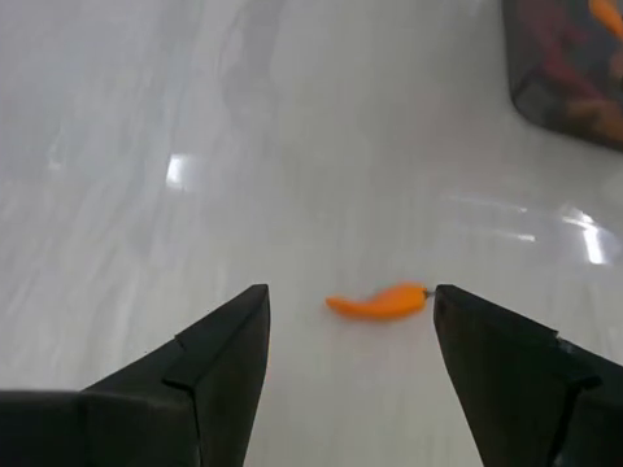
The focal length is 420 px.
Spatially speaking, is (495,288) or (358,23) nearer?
(495,288)

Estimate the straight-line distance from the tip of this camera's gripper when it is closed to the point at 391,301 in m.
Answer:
0.108

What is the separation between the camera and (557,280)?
0.257 m

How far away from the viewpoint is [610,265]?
0.896ft

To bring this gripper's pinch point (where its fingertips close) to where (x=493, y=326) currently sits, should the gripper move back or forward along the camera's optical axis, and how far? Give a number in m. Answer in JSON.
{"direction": "back", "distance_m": 0.030}

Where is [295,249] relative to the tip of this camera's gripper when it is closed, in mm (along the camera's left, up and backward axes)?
(20, 12, -113)

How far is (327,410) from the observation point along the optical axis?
19.3 cm

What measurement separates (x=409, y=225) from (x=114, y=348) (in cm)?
16.6

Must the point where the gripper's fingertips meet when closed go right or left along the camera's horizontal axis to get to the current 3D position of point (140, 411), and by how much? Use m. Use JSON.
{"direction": "left", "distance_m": 0.031}

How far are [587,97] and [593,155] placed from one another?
53mm

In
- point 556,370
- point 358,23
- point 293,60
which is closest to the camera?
point 556,370

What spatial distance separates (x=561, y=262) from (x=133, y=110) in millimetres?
272

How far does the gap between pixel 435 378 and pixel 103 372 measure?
15.6 cm

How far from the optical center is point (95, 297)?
188 mm

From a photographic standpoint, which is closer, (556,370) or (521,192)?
(556,370)

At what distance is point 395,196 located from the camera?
25.2cm

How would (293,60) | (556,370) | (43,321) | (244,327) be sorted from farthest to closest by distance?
(293,60), (43,321), (244,327), (556,370)

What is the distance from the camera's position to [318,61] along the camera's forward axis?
0.281 metres

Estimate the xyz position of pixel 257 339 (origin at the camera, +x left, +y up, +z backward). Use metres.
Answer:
(0.012, -0.023, -0.092)

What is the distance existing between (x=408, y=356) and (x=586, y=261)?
148 millimetres

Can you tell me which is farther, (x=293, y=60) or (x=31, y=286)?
(x=293, y=60)

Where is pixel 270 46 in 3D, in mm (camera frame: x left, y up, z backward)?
(27, 122, -275)

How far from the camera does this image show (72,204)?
202mm

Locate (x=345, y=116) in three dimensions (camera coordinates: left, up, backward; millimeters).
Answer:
(-22, 74, -267)

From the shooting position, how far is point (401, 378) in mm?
208

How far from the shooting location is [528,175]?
0.287 meters

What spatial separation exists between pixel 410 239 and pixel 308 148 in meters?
0.080
